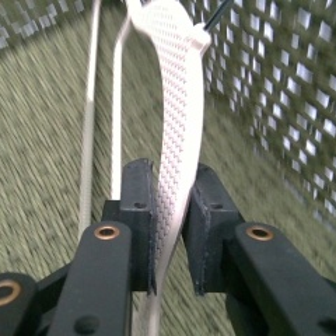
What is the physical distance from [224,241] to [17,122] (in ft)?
0.683

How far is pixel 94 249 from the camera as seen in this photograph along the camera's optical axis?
6.4 centimetres

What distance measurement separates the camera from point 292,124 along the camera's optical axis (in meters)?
0.180

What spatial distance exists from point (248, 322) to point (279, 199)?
0.482 feet

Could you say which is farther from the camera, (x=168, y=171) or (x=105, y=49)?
(x=105, y=49)

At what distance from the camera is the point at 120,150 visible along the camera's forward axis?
218 millimetres

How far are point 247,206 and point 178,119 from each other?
126mm

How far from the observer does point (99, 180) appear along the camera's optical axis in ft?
0.679

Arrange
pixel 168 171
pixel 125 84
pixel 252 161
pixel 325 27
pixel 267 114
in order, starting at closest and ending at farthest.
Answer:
pixel 168 171 → pixel 325 27 → pixel 267 114 → pixel 252 161 → pixel 125 84

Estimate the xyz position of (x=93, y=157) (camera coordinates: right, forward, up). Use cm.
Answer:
(-5.4, 21.6, 0.8)

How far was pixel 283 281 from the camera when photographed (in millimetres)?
58

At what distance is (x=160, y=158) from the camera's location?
8.45 inches

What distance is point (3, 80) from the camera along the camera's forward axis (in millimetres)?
247

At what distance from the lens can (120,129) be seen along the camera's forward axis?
0.742ft

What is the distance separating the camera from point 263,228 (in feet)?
0.245

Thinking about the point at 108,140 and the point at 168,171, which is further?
the point at 108,140

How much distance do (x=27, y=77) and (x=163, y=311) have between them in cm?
21.2

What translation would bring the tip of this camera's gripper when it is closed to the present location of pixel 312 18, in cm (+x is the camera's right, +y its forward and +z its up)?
(6.2, 1.8, 6.9)

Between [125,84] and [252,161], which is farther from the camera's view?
[125,84]

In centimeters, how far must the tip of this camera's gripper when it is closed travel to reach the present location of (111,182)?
10.0

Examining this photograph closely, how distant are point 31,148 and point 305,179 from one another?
0.621 feet

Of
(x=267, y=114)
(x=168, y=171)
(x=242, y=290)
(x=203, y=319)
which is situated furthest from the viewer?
(x=267, y=114)

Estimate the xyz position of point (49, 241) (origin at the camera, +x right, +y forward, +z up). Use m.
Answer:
(-0.076, 0.188, -0.047)

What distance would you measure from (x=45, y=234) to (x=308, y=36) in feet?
0.587

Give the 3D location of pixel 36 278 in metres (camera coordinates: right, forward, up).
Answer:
(-0.080, 0.177, -0.067)

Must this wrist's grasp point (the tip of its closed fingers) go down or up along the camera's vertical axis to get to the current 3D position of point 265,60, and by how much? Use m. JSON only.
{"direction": "up", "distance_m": 0.064}

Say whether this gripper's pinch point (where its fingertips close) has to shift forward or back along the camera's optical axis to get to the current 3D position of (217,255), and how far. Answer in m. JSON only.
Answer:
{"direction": "back", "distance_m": 0.034}
